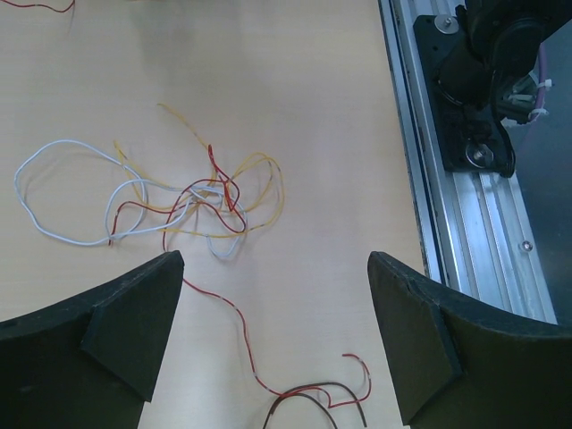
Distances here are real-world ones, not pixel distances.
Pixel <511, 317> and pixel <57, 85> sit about four hundred millimetres from each other.
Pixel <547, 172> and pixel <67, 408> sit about four hundred forty-six millimetres from each other.
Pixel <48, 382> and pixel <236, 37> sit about three hundred seventy-nine millimetres from each other.
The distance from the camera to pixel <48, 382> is sixty-eight millimetres.
